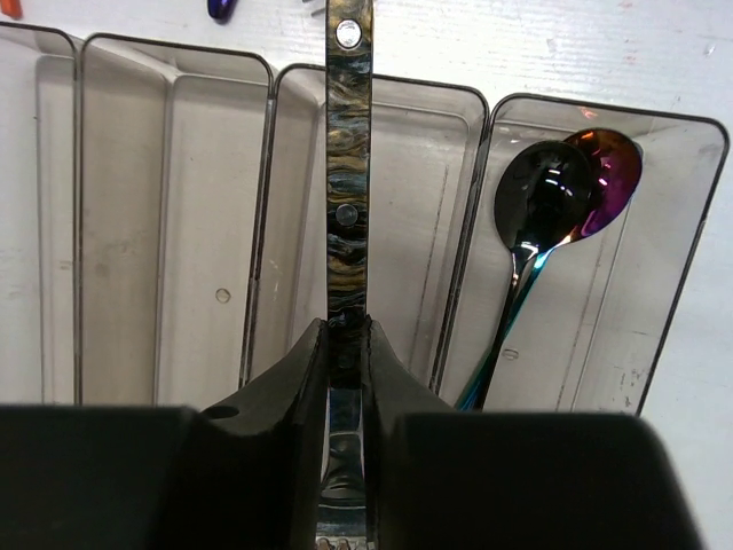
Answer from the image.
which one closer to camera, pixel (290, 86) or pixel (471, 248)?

pixel (290, 86)

